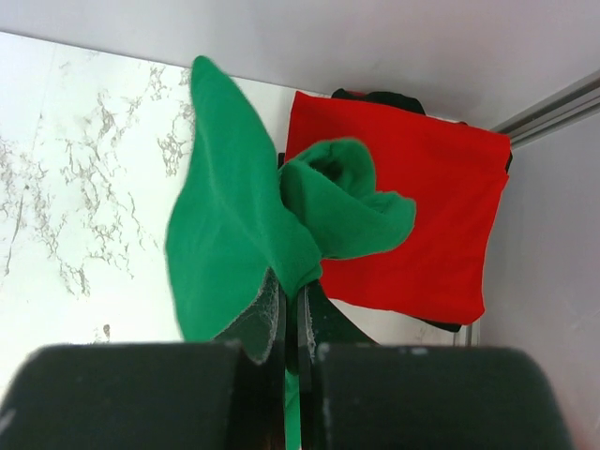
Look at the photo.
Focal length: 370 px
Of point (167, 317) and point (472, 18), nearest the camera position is point (472, 18).
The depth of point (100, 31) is 15.7 inches.
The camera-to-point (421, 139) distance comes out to 14.6 inches.
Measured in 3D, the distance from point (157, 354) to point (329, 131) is 13.9 inches.
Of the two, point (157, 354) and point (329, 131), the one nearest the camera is point (157, 354).
